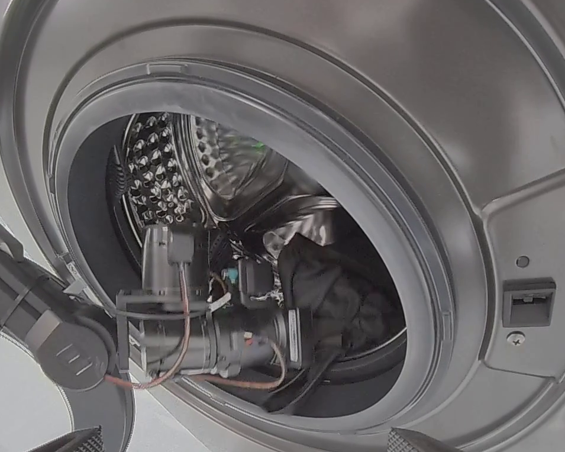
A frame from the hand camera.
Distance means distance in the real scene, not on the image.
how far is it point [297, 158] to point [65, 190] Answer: About 0.188 meters apart.
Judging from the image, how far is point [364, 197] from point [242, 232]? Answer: 0.474 meters or so.
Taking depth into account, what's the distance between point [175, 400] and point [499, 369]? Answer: 0.406 meters
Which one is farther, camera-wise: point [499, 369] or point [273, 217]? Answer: Farther: point [273, 217]
